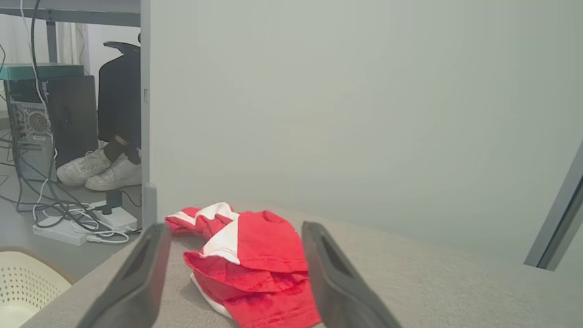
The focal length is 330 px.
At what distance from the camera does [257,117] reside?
0.827 meters

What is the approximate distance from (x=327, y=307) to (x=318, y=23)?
0.753m

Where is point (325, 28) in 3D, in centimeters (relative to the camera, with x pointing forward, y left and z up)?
(75.5, -6.7, 28.3)

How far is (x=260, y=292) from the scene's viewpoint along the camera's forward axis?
0.288 m

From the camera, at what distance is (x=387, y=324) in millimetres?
69

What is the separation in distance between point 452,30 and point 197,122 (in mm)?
586

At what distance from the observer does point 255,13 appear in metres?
0.773

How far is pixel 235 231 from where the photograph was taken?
1.126 ft

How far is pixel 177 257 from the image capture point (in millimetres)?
375

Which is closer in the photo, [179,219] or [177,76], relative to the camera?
[179,219]

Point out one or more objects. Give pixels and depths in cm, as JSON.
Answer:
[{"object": "garment", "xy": [255, 255], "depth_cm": 32.4}, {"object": "wall", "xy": [384, 87], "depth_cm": 76.0}]

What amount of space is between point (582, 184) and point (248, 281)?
768mm

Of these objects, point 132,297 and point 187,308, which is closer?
point 132,297

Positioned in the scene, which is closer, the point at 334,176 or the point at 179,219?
the point at 179,219

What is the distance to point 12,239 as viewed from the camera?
3.202 feet

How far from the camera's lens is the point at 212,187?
0.897 metres

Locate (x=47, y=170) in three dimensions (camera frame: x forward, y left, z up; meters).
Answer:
(1.324, 1.077, -0.017)

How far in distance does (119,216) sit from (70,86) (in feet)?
1.937
